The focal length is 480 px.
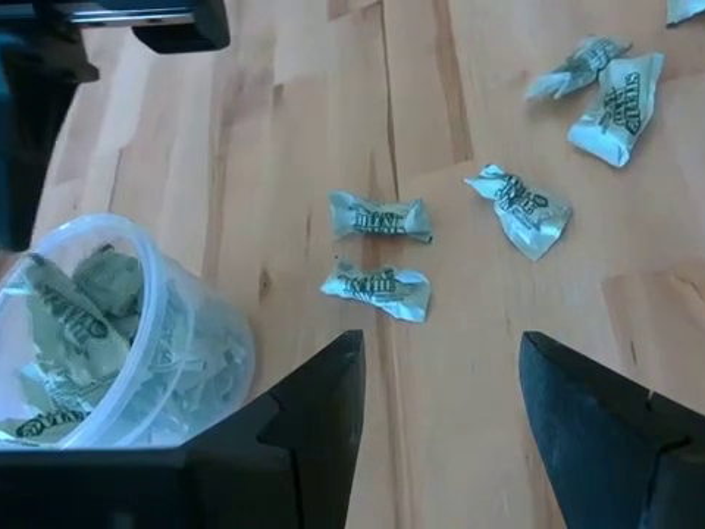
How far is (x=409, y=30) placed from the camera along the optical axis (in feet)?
0.999

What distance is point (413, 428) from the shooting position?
0.204 metres

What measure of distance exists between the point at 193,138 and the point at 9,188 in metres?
0.191

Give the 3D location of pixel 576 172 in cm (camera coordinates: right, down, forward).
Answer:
(10.6, -4.3, 21.5)

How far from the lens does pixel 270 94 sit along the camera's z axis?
34.1cm

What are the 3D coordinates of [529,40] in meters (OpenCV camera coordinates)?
(0.099, -0.126, 0.258)

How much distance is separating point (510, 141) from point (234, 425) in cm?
21.5

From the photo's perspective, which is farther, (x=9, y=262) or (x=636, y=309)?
(x=9, y=262)

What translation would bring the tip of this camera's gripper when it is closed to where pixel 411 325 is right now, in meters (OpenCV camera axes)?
(0.007, 0.009, 0.115)

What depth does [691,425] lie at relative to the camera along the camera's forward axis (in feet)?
0.194

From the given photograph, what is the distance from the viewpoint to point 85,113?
44.6 centimetres

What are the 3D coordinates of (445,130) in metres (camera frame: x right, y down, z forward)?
(0.052, -0.074, 0.259)

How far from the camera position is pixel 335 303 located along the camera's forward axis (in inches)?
9.74

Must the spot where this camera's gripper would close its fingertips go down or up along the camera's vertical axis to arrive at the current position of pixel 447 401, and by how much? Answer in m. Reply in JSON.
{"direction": "down", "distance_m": 0.039}

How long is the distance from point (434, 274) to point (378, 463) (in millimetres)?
89

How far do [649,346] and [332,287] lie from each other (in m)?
0.146

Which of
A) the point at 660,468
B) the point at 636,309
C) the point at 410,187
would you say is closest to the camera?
the point at 660,468

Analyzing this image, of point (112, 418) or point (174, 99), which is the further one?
point (174, 99)

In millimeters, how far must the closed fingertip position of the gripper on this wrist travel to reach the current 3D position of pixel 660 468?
56

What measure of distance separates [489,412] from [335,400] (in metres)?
0.136

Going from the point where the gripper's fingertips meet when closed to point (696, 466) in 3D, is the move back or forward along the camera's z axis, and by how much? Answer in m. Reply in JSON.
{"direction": "back", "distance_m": 0.060}

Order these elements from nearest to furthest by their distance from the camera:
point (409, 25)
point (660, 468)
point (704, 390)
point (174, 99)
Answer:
1. point (660, 468)
2. point (704, 390)
3. point (409, 25)
4. point (174, 99)

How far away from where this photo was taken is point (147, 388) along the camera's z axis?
18.7 centimetres

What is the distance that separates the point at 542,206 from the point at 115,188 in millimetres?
317

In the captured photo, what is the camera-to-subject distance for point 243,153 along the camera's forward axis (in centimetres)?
32.8

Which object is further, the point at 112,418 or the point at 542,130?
the point at 542,130

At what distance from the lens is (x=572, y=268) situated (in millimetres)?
199
